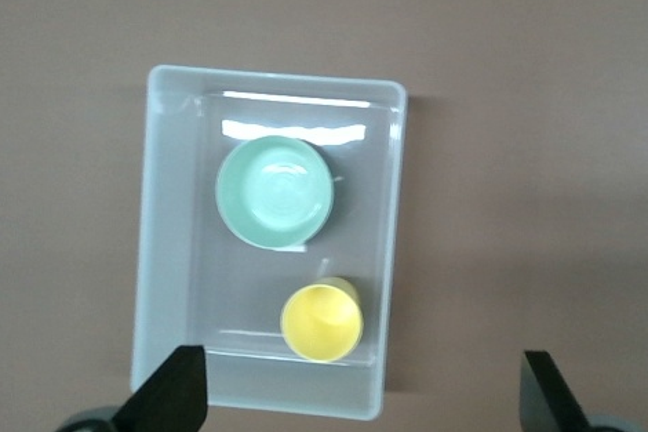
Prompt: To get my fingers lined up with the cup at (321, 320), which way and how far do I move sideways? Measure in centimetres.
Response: Best guess: 7.0 cm to the left.

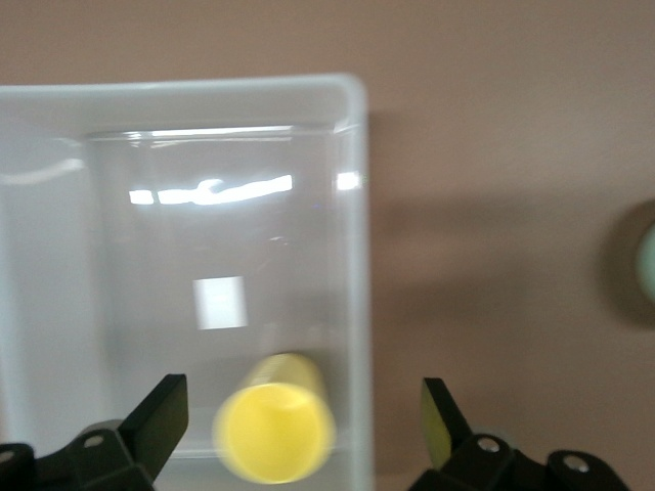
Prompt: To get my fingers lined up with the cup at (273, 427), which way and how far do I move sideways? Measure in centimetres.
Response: Best guess: 3.8 cm to the left.

